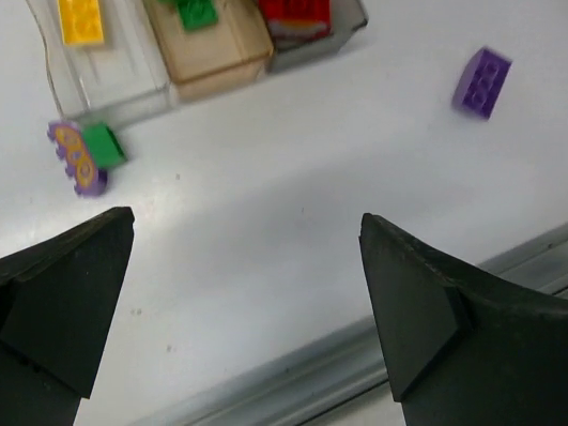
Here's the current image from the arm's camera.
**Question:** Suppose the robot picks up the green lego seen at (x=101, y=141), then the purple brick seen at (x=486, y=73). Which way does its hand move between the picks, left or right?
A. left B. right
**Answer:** B.

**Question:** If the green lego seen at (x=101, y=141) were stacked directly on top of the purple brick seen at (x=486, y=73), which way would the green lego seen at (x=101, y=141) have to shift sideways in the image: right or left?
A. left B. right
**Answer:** B.

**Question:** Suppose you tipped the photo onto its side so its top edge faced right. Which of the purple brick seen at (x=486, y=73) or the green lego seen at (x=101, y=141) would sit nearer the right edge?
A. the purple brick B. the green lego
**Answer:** A.

